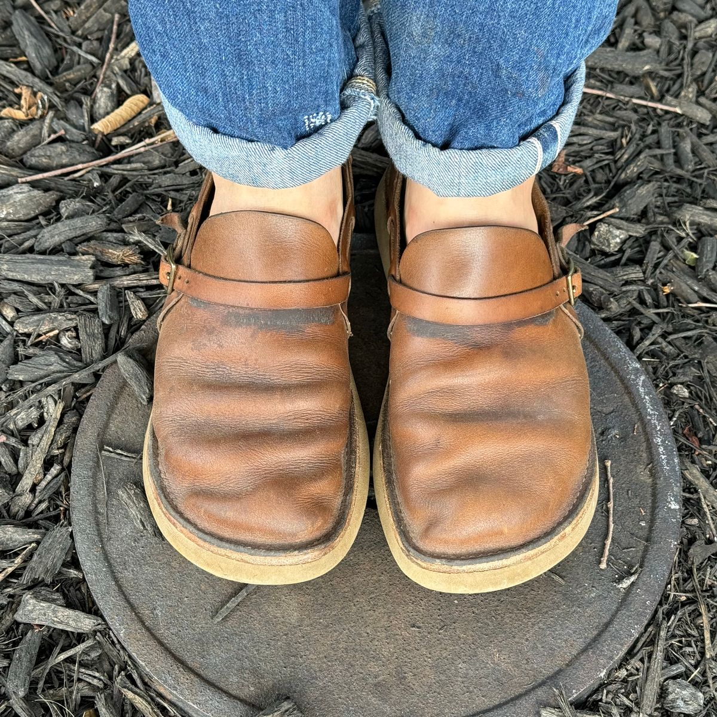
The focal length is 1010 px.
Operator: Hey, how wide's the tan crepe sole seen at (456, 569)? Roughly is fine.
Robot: 11 cm
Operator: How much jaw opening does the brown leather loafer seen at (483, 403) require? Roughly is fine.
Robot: 10 cm
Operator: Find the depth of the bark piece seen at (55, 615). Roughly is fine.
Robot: 54 cm
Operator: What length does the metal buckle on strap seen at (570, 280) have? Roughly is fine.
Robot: 3 cm
